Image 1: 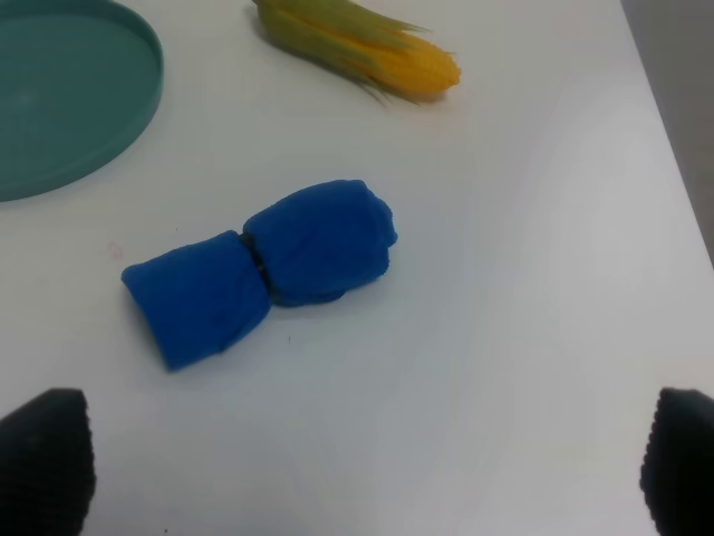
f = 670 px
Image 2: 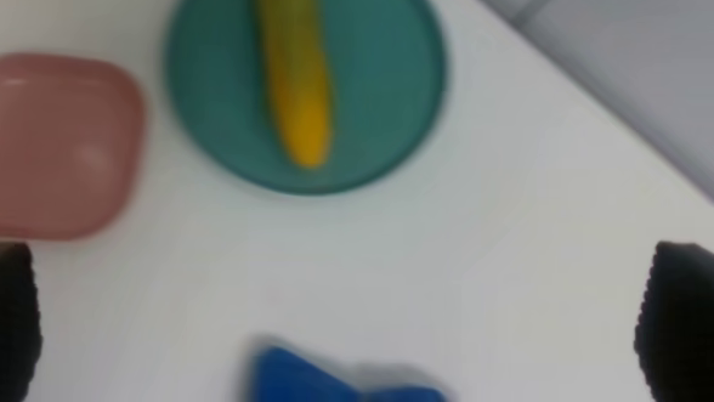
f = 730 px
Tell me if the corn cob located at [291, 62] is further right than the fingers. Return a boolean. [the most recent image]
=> false
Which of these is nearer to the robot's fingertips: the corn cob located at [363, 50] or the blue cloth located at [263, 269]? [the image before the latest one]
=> the blue cloth
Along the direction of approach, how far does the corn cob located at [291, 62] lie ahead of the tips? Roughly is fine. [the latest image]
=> 42 centimetres
